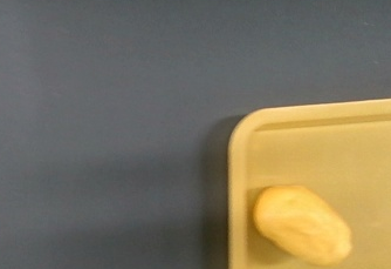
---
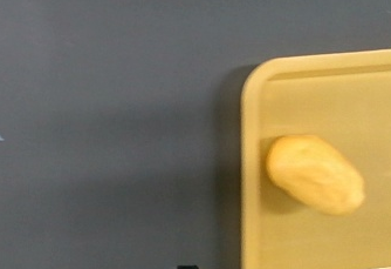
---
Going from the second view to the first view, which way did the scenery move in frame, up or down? Down
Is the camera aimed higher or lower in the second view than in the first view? Lower
